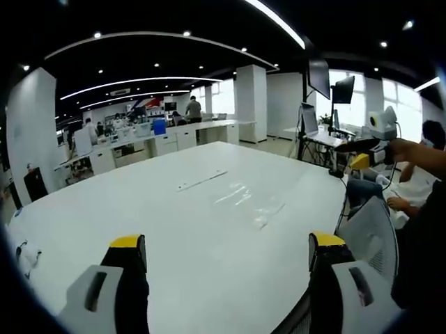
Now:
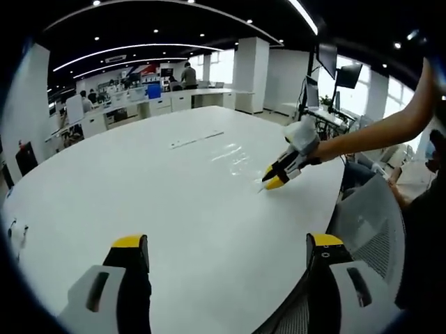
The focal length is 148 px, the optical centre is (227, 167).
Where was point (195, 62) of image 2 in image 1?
[197, 94]
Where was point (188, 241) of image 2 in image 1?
[198, 276]
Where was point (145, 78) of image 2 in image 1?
[150, 112]
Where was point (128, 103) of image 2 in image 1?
[135, 138]
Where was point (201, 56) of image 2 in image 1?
[202, 88]
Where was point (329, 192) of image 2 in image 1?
[330, 219]
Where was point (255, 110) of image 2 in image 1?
[259, 139]
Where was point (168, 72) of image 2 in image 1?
[171, 105]
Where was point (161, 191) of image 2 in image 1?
[172, 233]
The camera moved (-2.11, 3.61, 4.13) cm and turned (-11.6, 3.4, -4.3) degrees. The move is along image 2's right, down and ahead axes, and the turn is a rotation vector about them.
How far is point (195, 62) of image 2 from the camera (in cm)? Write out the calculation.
In image 1: (197, 94)
Lens distortion: too large to triangulate
Estimated depth ≈ 584.5 cm
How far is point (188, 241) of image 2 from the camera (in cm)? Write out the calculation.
In image 1: (198, 276)
Lens distortion: too large to triangulate
Estimated depth ≈ 25.0 cm
